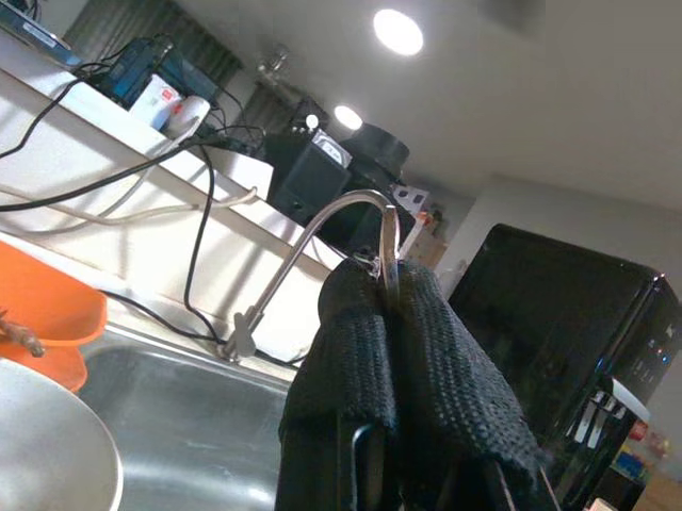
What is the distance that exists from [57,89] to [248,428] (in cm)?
53.1

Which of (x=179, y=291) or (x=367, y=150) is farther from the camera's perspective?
(x=367, y=150)

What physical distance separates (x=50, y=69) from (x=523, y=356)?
2.473 feet

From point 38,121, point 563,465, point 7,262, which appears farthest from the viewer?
point 563,465

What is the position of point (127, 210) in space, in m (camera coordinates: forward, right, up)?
(0.580, -0.294, 0.065)

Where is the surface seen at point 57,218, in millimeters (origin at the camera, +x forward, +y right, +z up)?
(536, -361, 50)

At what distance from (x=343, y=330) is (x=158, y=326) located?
63.5 centimetres

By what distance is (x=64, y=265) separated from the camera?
0.556 metres

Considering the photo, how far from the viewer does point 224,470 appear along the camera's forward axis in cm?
68.0

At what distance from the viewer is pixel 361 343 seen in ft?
0.209

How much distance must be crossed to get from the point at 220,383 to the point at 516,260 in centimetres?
54.8

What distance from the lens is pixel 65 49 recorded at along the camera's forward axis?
17.23 inches

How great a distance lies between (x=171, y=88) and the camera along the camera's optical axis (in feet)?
1.951

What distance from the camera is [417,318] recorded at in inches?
2.85

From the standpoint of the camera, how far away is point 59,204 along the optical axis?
0.504m

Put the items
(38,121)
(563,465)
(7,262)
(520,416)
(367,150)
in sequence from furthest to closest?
(367,150) → (563,465) → (38,121) → (7,262) → (520,416)

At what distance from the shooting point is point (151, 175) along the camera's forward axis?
1.892ft

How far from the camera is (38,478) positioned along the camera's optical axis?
0.765 feet

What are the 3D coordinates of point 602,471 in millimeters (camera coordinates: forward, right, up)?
(794, 477, -394)

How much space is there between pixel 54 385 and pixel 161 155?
33.8 centimetres

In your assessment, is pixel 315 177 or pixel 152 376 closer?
pixel 152 376

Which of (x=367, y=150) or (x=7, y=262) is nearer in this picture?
(x=7, y=262)

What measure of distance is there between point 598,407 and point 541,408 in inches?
4.32
